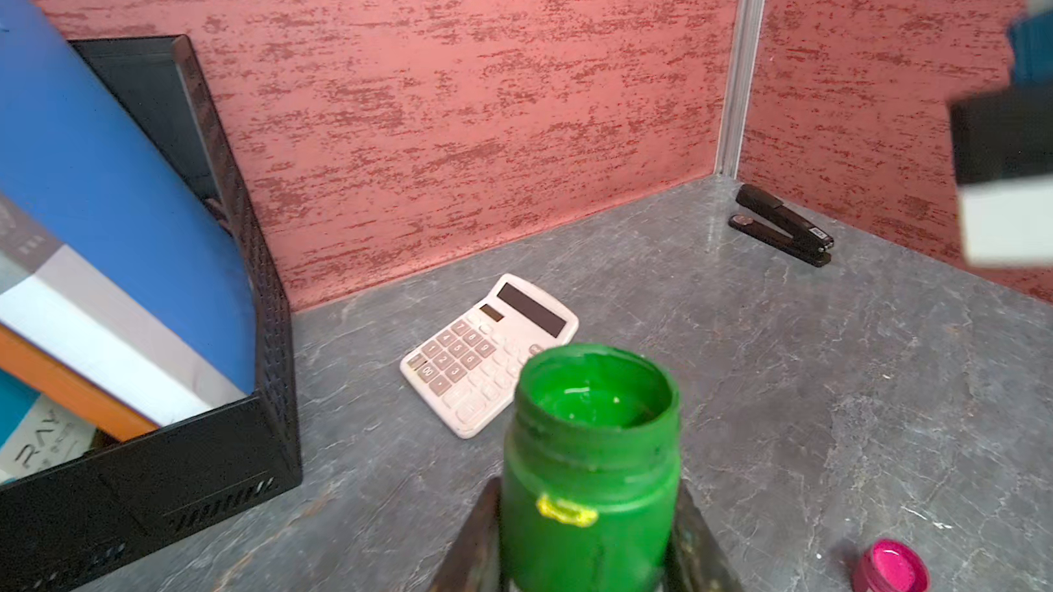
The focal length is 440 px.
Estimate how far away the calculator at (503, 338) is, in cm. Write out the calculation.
Physical span: about 14.8 cm
Endpoints: (429, 405), (552, 296)
Span in the image = sqrt((552 - 429)^2 + (405 - 296)^2) = 164 px
Distance from the camera = focal length * physical span / span in the image = 440 * 14.8 / 164 = 39.7 cm
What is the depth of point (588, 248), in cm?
62.6
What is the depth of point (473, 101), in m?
0.565
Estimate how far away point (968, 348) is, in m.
0.454
